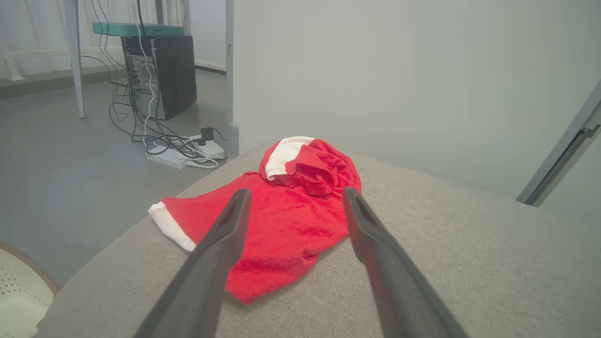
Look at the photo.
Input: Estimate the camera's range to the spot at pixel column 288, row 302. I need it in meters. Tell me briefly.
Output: 0.195 m or so.
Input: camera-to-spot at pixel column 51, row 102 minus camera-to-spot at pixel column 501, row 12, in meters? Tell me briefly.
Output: Around 0.991 m, I think.
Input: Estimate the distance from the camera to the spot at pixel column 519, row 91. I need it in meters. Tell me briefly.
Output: About 0.536 m from the camera.
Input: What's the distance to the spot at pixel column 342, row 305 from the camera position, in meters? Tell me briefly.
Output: Maybe 0.196 m.
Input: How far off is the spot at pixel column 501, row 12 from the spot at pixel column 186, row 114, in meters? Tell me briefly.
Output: About 1.702 m, straight-line.
